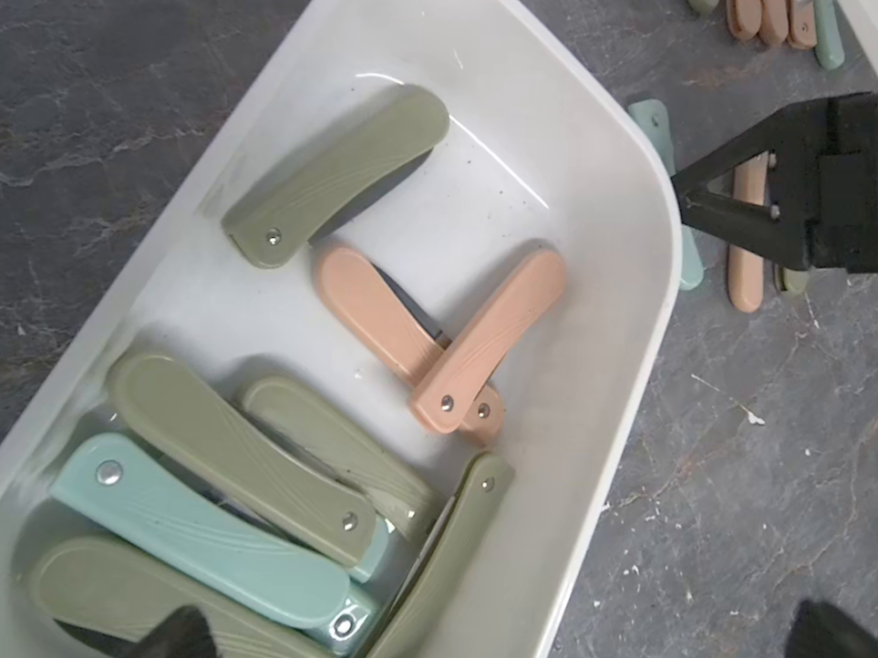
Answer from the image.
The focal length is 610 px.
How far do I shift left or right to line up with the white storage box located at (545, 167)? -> Right: 2.2 cm.
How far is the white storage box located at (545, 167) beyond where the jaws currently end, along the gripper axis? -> 20.8 cm.
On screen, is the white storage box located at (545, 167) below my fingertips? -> No.
